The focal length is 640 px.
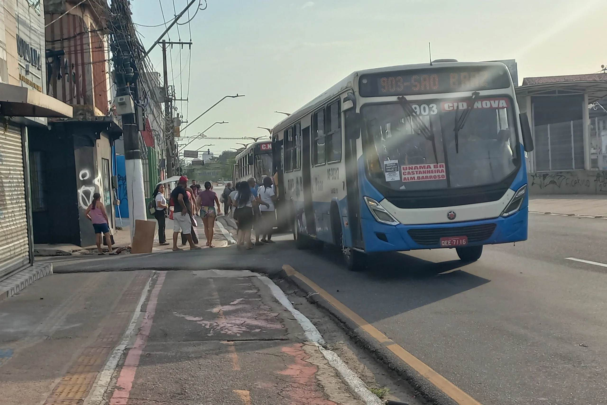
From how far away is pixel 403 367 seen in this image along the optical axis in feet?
17.4

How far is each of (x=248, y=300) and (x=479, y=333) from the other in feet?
11.5

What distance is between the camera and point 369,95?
947 cm

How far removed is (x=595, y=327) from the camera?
6.22m

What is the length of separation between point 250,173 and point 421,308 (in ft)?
71.1

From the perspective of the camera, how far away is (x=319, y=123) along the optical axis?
38.8 feet

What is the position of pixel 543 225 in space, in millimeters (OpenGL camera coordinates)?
(6410, -611, -17234)

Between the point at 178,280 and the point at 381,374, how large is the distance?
6180 mm

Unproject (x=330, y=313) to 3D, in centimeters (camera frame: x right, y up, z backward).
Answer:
(32, -131, -763)

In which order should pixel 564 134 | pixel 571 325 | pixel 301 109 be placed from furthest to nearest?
1. pixel 564 134
2. pixel 301 109
3. pixel 571 325

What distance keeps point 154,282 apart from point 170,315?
2910 mm

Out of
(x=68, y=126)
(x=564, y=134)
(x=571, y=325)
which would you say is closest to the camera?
(x=571, y=325)

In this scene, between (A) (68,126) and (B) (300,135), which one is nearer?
(B) (300,135)

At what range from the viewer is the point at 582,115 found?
40.5m

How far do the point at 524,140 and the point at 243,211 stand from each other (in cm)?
747

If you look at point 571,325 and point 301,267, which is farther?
point 301,267

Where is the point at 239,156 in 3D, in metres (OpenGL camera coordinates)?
(-3.39, 2.43, -34.31)

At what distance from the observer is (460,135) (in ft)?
30.5

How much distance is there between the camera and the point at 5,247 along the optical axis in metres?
10.8

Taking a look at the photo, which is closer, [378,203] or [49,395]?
[49,395]

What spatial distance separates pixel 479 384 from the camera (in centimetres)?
484

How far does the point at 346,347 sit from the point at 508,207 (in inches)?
163

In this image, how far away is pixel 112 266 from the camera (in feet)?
41.9
